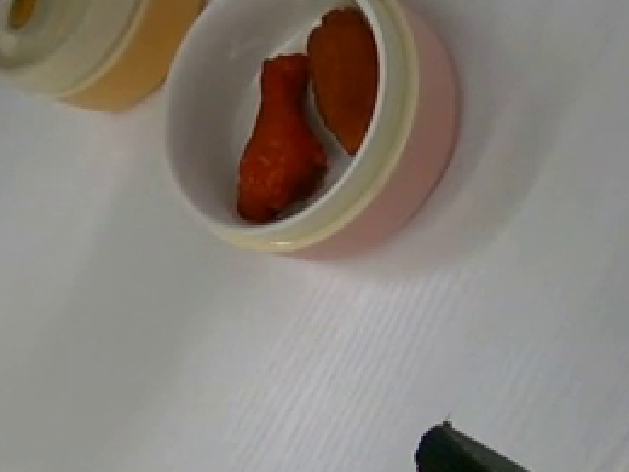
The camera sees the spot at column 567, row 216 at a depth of 0.361 m.
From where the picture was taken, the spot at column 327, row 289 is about 0.413 m away.
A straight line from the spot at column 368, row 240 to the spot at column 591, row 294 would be 0.086 m long.
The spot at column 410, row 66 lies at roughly 0.364 m from the camera.
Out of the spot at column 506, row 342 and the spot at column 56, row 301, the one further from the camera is the spot at column 56, row 301.
